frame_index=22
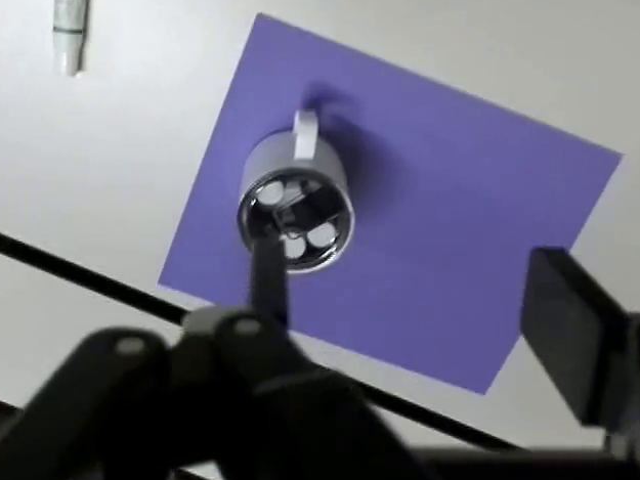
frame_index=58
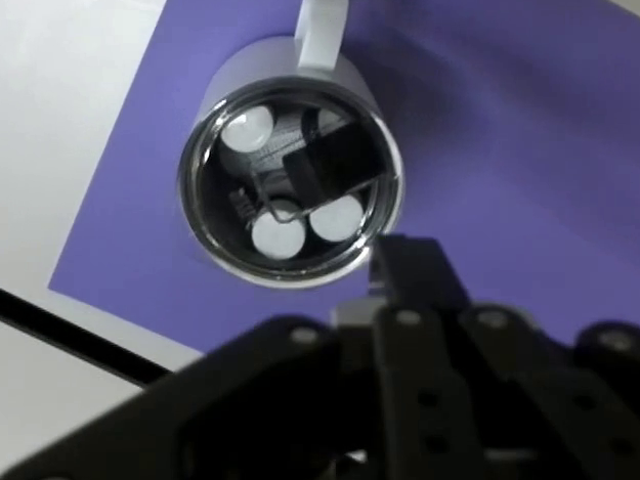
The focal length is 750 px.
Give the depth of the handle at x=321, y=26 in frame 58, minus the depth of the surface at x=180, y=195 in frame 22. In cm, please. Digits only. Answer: -35.3
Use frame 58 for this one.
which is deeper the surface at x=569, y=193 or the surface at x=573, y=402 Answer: surface at x=569, y=193
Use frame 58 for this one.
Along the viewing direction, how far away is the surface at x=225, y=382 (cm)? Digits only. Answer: 10.8
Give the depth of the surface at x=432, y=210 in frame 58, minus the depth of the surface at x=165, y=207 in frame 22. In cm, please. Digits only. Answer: -24.6
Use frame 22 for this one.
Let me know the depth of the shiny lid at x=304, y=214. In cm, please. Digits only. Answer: 55.3
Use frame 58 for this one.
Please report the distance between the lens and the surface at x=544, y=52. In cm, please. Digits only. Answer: 36.4
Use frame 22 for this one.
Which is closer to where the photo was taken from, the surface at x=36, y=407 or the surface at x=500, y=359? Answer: surface at x=36, y=407
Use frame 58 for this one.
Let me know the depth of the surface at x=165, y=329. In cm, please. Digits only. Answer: 41.8
